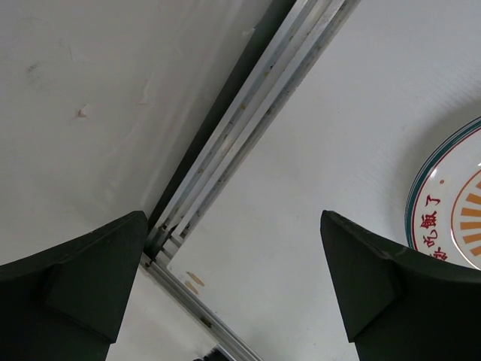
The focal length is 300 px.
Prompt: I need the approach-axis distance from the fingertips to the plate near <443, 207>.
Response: Around 0.068 m to go.

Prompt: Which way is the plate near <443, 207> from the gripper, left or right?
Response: It's right for the plate near <443, 207>.

